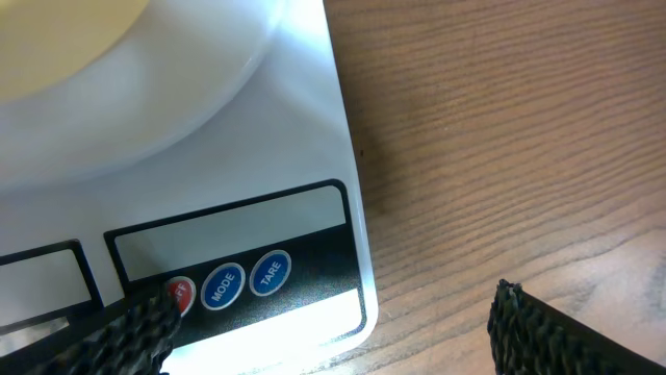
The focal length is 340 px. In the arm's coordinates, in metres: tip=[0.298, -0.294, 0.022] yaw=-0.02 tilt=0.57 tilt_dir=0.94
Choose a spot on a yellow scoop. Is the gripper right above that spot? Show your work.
Yellow scoop: pixel (58, 32)
Where the gripper would land: (316, 292)
Offset right in the picture ≈ -0.061 m
Offset up in the picture ≈ 0.063 m
Picture right, in the arm's axes = (cos(yaw), sin(yaw)) = (cos(-0.02), sin(-0.02)) = (1.000, -0.020)
Picture up, in the arm's axes = (-sin(yaw), cos(yaw)) = (0.020, 1.000)
Move = offset right × picture right + offset up × picture up = -0.061 × (1.000, -0.020) + 0.063 × (0.020, 1.000) = (-0.060, 0.064) m
New position = tip + move = (0.298, -0.294) + (-0.060, 0.064) = (0.238, -0.230) m
Length of the move = √((-0.060)² + 0.064²) = 0.088 m
Lined up (within 0.02 m)? 0.088 ≥ 0.02, so no
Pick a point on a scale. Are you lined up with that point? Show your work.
Scale: pixel (225, 219)
Where the gripper would land: (316, 292)
Offset right in the picture ≈ -0.028 m
Offset up in the picture ≈ 0.024 m
Picture right, in the arm's axes = (cos(yaw), sin(yaw)) = (cos(-0.02), sin(-0.02)) = (1.000, -0.020)
Picture up, in the arm's axes = (-sin(yaw), cos(yaw)) = (0.020, 1.000)
Move = offset right × picture right + offset up × picture up = -0.028 × (1.000, -0.020) + 0.024 × (0.020, 1.000) = (-0.028, 0.025) m
New position = tip + move = (0.298, -0.294) + (-0.028, 0.025) = (0.270, -0.269) m
Length of the move = √((-0.028)² + 0.025²) = 0.038 m
Lined up (within 0.02 m)? 0.038 ≥ 0.02, so no
